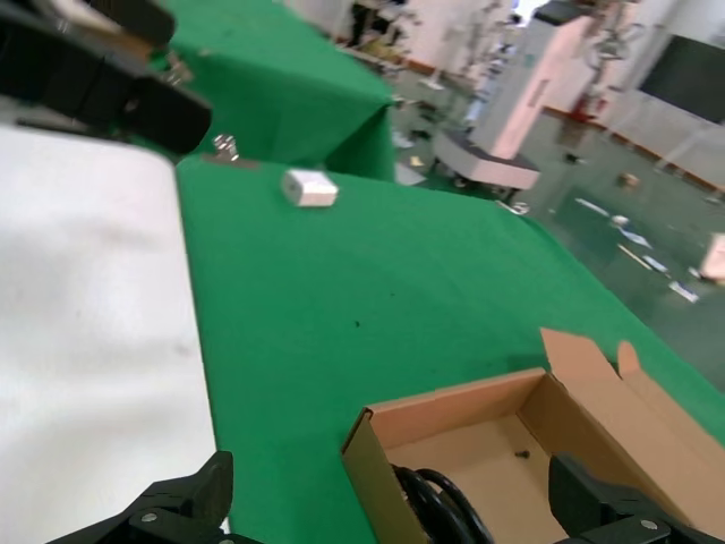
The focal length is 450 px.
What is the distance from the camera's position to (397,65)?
553.5 centimetres

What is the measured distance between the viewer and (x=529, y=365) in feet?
1.492

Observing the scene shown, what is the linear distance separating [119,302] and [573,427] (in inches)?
14.21

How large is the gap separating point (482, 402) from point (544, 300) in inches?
11.80

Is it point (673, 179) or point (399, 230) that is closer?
point (399, 230)

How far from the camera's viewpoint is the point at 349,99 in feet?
3.578

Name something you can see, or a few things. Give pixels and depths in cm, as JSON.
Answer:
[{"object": "small white block", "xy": [310, 188], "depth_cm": 54.2}]

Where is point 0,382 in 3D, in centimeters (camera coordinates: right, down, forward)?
(-21.0, 6.2, 25.3)

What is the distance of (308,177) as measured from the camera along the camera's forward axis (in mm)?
557

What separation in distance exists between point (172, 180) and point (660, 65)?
7.519 metres

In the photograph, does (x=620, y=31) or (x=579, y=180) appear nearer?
(x=620, y=31)

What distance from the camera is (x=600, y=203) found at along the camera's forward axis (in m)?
4.151

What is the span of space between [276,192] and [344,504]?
388 mm

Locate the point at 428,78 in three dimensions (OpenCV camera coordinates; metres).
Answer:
(0.860, -2.642, 5.954)

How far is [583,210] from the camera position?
12.517 feet

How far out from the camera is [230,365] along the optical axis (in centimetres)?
32.2

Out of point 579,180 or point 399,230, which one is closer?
point 399,230

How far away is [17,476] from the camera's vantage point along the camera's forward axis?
0.721ft
